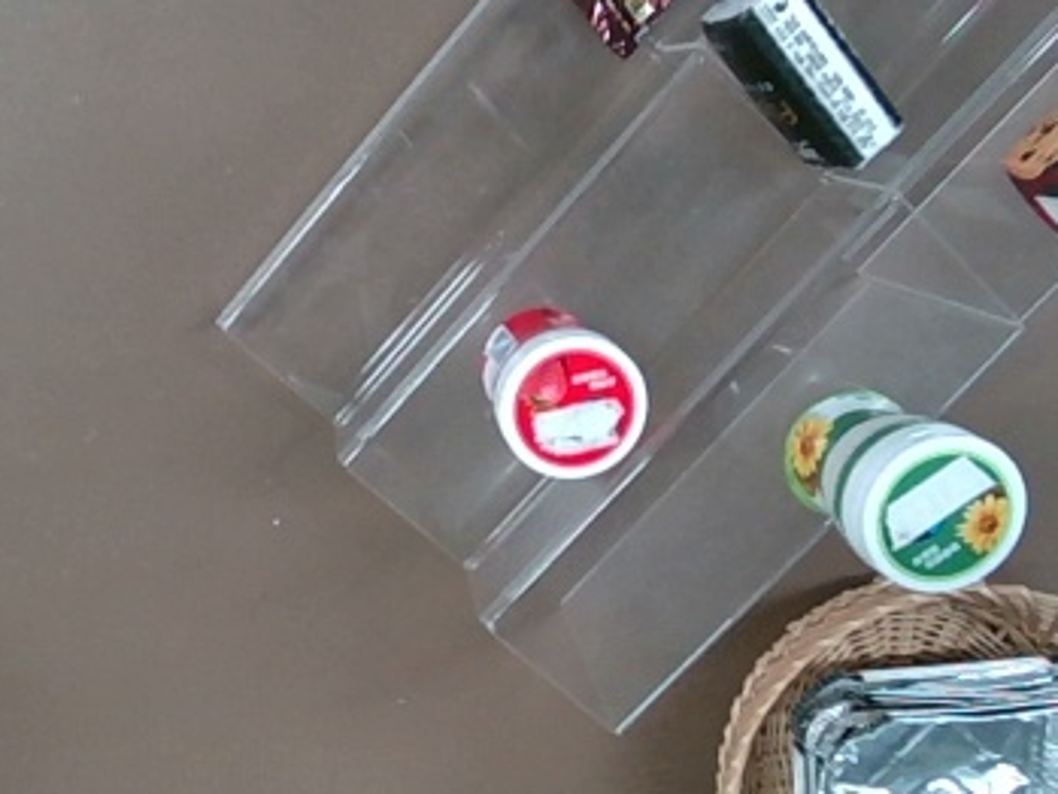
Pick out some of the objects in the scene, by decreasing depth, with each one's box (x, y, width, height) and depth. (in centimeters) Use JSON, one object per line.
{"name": "clear plastic bin", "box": [336, 55, 546, 506], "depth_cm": 58.3}
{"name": "clear plastic bin", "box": [470, 273, 549, 454], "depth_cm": 56.2}
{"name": "white tub with red label", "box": [482, 306, 167, 173], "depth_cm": 38.9}
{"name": "white tub with green label", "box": [785, 394, 243, 200], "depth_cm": 38.1}

